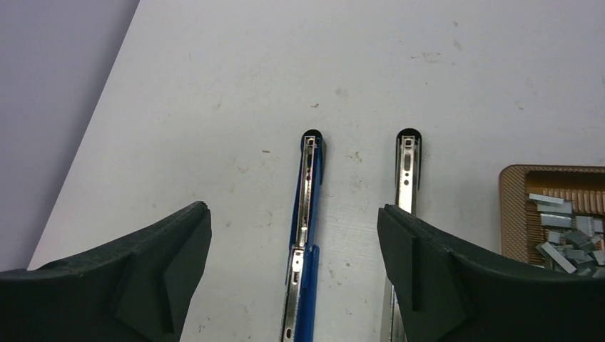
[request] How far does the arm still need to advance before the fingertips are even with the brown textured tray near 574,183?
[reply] The brown textured tray near 574,183: 8.7 centimeters.
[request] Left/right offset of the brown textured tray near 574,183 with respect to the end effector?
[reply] Should be 25.3 centimeters right.
